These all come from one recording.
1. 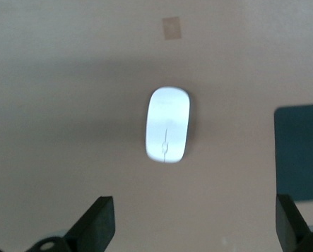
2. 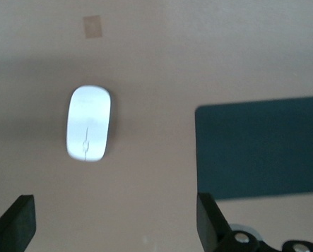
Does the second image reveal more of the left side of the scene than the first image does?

No.

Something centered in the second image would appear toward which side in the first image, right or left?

Right.

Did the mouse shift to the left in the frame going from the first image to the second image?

Yes.

